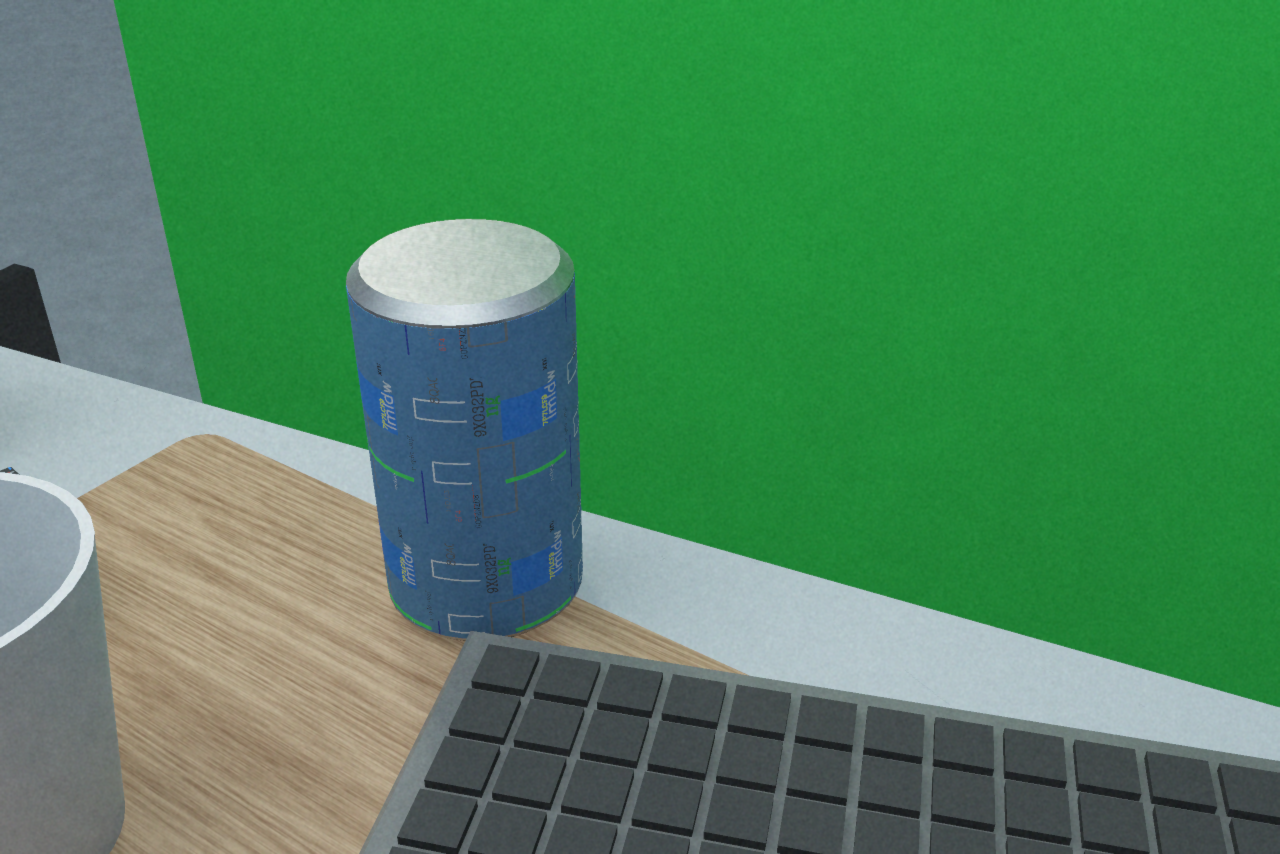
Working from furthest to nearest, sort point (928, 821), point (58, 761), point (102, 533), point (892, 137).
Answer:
point (892, 137) → point (102, 533) → point (928, 821) → point (58, 761)

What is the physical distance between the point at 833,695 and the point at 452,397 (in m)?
0.14

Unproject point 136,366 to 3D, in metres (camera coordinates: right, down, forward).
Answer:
(-0.953, -0.115, 2.344)

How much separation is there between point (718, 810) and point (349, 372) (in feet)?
2.05

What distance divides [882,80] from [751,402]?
0.21 metres

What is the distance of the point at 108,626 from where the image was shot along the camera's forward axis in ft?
1.33

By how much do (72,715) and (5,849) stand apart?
3.7 centimetres

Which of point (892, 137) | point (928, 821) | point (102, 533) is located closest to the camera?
point (928, 821)

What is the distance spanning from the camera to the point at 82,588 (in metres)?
0.29

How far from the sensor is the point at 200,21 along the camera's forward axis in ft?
2.58

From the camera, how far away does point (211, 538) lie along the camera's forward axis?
0.45 m

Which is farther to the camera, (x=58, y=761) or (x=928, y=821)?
(x=928, y=821)

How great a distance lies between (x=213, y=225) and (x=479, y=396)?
598 millimetres

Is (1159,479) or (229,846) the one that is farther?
(1159,479)

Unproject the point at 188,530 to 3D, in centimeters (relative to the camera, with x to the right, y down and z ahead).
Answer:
(-16.4, 3.8, 45.0)

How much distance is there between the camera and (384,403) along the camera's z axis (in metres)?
0.36

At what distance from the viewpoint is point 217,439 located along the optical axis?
50.0 cm

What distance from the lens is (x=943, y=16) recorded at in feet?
1.95

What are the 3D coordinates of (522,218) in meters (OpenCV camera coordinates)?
(-0.072, -0.127, 0.756)

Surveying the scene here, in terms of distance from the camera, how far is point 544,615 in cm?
40.0

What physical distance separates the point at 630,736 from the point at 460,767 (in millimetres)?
47

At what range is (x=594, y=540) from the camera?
1.473 ft
